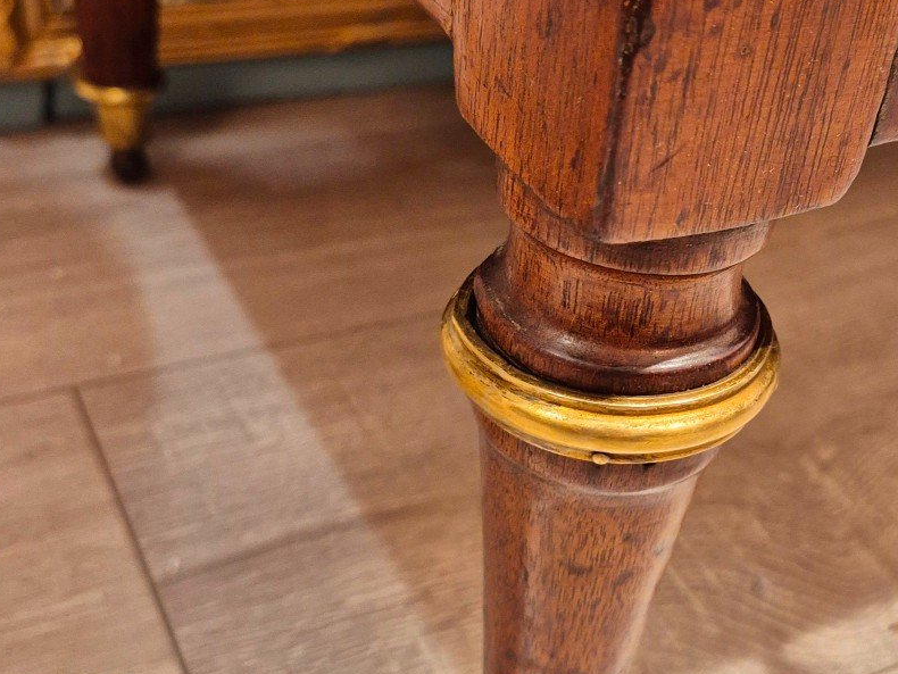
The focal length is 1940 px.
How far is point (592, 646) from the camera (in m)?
0.430
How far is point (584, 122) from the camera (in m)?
0.324
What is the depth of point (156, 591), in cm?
58.7
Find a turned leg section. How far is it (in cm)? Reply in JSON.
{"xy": [584, 488], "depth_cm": 39.3}
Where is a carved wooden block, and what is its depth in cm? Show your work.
Location: (664, 68)
Opposite edges: (455, 31), (876, 109)
Apparent span = √((876 - 455)² + (109 - 31)²) = 428 px
Real span ≈ 7.2 cm
Depth = focal length × real span / apparent span = 1940 × 7.2 / 428 = 32.6 cm
